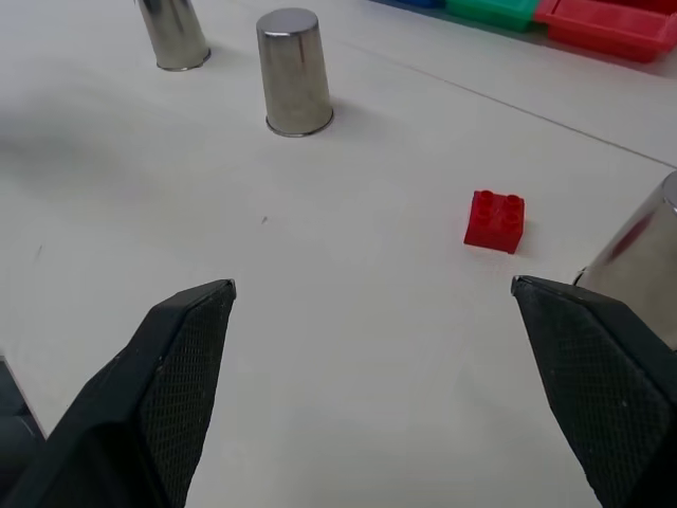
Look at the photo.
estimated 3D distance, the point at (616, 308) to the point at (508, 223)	16.9 centimeters
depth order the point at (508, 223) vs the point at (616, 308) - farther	The point at (508, 223)
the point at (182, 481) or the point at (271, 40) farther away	The point at (271, 40)
